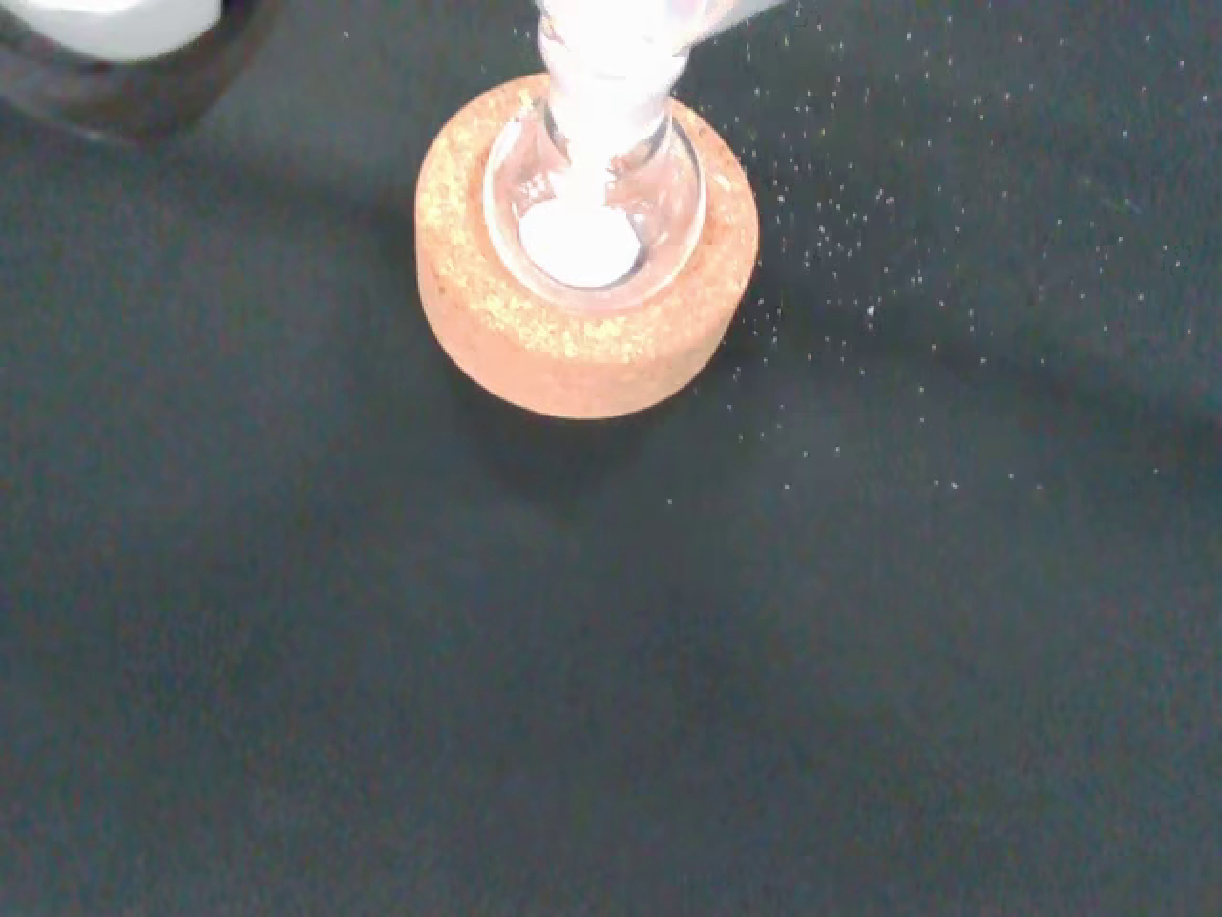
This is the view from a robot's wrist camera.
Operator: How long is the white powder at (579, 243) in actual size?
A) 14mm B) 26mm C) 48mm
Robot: B) 26mm
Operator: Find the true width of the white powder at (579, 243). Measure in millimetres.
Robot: 18mm
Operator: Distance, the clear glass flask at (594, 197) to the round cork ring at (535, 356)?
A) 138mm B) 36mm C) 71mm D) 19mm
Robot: B) 36mm
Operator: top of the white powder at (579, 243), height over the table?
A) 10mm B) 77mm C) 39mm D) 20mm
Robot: C) 39mm
